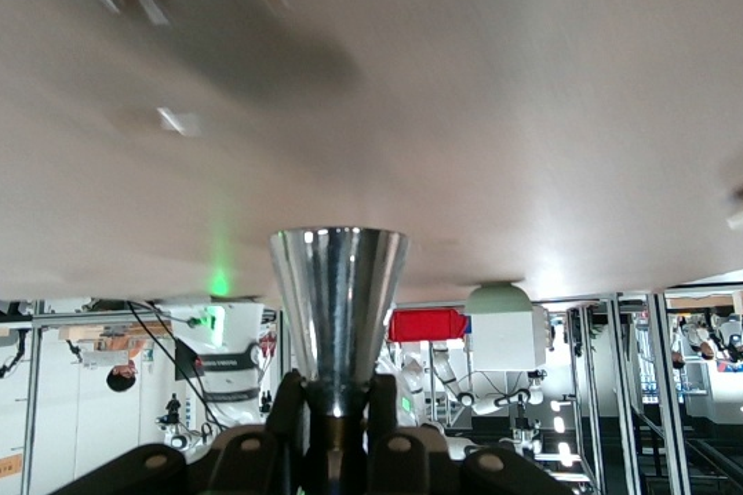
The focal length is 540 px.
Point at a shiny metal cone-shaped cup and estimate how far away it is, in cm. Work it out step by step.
Position in the image: (337, 272)
Edges: (339, 228), (339, 415)
Size in pixels = 415 - 228 = 187 px
True size ≈ 4.9 cm
Depth = focal length · true size / size in pixels = 540 · 4.9 / 187 = 14.1 cm
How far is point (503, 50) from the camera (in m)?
0.14
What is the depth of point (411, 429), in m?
0.13
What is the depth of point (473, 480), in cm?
10.6
